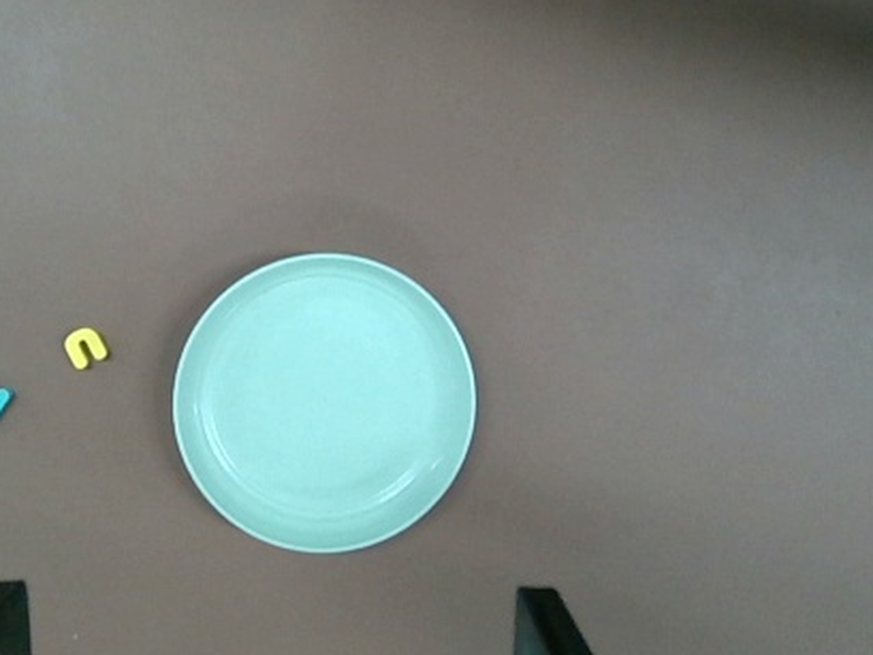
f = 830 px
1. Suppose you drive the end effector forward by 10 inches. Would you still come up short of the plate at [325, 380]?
yes
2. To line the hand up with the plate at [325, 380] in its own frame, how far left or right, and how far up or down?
0.3 inches right / 1.5 inches down
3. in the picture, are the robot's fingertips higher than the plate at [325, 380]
no
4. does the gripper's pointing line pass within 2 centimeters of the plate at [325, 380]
no
